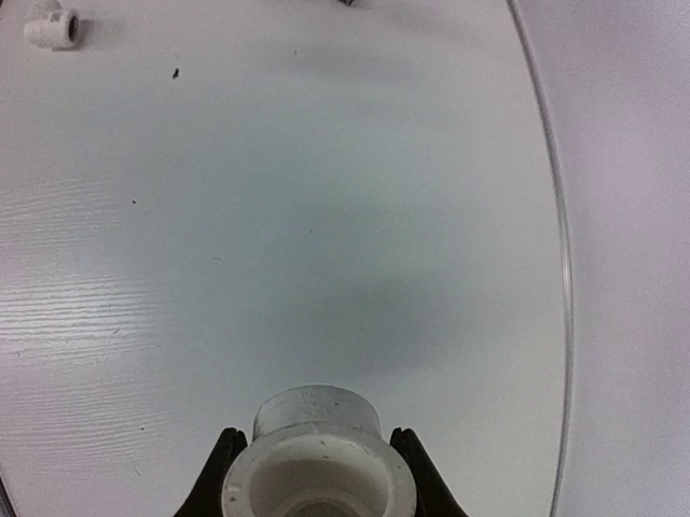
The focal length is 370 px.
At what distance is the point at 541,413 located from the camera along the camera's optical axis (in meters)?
0.424

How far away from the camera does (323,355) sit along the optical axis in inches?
12.38

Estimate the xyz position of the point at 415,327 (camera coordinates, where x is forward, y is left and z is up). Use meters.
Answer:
(0.349, -0.076, -0.066)

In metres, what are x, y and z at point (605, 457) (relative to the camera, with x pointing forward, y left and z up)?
(0.428, -0.430, -0.317)

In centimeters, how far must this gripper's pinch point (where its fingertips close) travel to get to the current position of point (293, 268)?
22.1

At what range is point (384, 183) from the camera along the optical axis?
0.339 meters

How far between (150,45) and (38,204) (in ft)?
0.544

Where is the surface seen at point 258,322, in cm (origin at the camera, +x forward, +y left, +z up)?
(29.5, 6.4, -5.2)

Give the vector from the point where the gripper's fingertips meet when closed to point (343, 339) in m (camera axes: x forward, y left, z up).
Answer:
(0.228, -0.003, -0.020)

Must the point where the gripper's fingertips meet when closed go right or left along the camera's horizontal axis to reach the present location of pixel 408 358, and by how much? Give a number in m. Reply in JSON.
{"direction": "right", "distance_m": 0.066}

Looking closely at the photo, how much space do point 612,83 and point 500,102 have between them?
0.196 metres

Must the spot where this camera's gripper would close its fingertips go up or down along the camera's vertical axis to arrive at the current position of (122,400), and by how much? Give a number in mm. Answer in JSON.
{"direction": "down", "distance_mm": 63}

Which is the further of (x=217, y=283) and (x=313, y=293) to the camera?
(x=313, y=293)

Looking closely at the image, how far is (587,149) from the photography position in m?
0.450

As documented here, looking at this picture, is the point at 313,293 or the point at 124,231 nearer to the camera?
the point at 124,231

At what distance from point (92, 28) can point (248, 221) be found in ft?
0.786

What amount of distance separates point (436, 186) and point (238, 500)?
343 millimetres

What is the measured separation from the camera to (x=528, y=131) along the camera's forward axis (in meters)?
0.422

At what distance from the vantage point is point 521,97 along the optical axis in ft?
1.380

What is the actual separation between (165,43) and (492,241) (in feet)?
1.266

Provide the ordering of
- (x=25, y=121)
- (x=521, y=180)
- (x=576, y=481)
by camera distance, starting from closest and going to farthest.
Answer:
(x=25, y=121) < (x=521, y=180) < (x=576, y=481)

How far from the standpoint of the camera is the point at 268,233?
30.0cm

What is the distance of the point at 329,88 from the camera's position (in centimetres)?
32.1

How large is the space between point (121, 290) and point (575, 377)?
596mm

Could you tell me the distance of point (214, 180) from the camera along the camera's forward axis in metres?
0.284

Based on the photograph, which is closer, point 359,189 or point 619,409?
point 359,189

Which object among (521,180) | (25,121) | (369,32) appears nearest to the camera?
(25,121)
